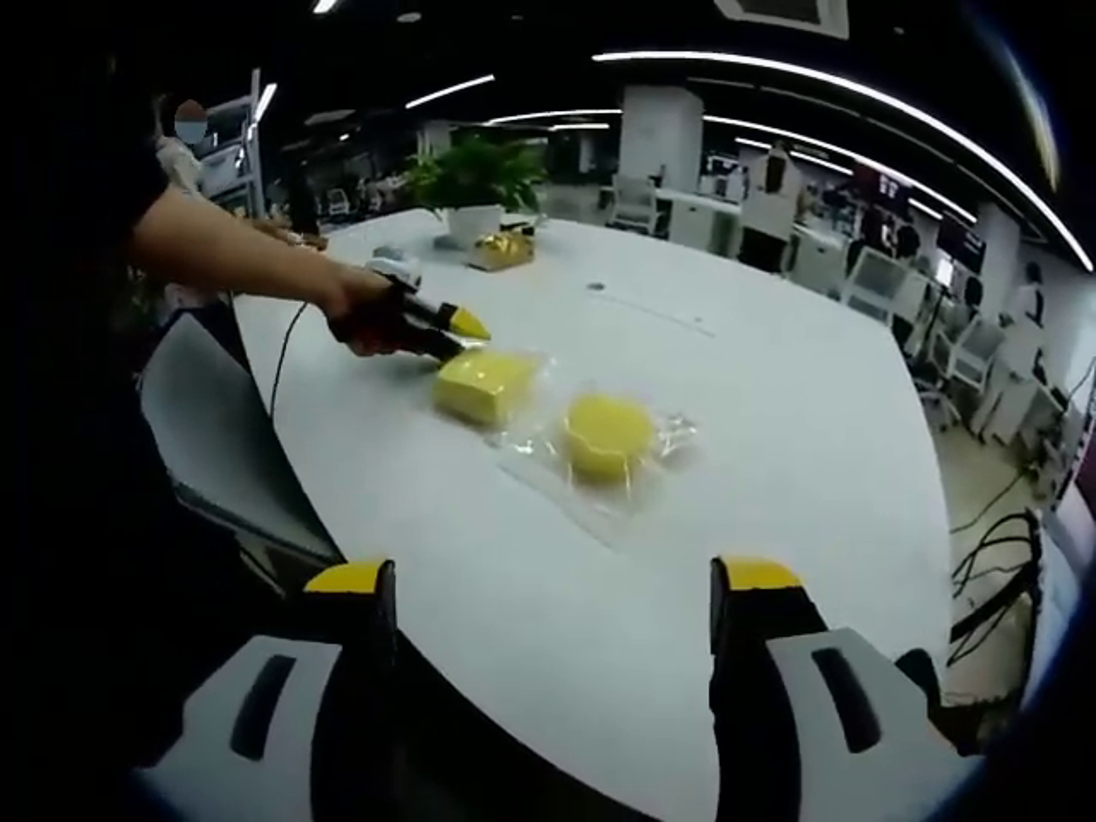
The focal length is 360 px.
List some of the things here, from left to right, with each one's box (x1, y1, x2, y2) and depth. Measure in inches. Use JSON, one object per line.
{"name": "white office chair", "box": [327, 188, 351, 217], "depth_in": 157.1}
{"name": "green potted plant", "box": [408, 135, 545, 248], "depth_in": 29.5}
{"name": "yellow sponge block", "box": [433, 349, 538, 426], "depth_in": 13.7}
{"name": "clear plastic bag", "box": [495, 385, 697, 545], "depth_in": 12.2}
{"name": "yellow sponge block", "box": [565, 394, 656, 485], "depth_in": 11.8}
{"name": "white office chair", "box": [606, 175, 658, 236], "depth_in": 118.6}

